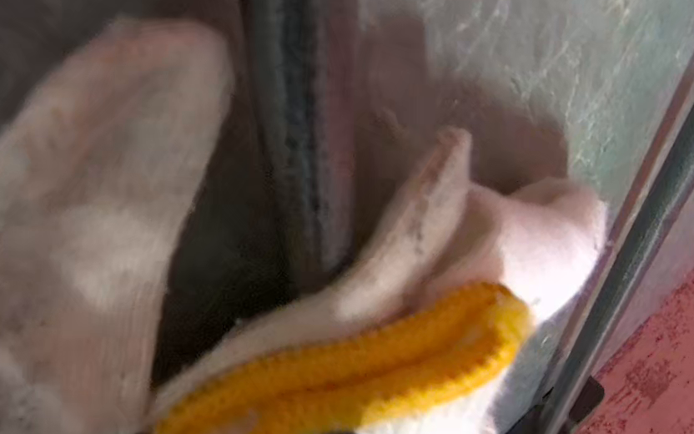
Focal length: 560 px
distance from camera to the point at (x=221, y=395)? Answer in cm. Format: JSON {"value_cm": 8.9}
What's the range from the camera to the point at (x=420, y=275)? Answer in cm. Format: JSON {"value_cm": 9.9}
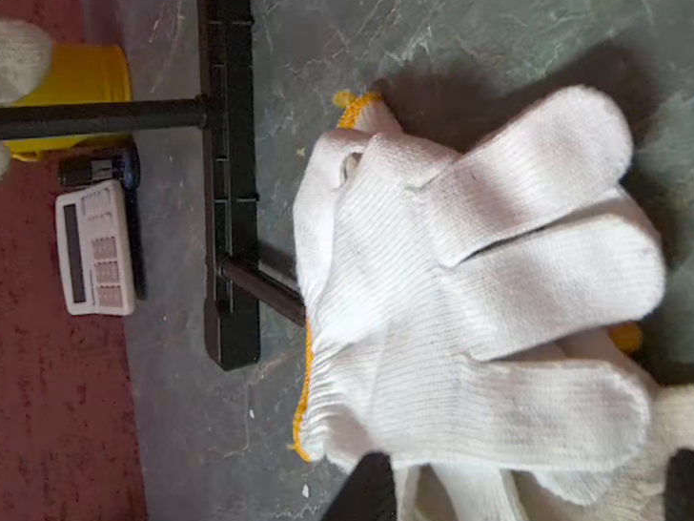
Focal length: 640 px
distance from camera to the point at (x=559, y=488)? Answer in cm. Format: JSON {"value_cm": 18.7}
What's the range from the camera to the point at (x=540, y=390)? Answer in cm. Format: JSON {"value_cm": 18.5}
